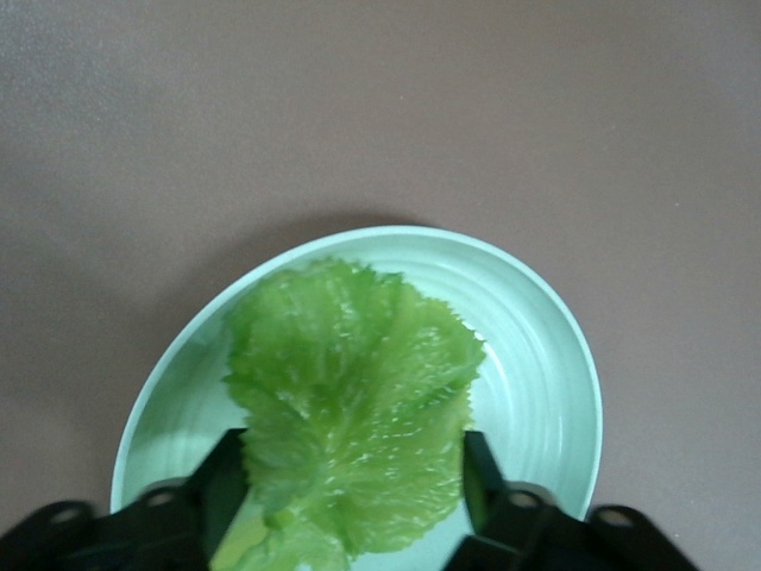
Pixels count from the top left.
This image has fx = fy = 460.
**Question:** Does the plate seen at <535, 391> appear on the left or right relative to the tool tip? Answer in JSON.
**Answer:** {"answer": "right"}

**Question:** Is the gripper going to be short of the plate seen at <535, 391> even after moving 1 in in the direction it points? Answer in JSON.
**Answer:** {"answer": true}

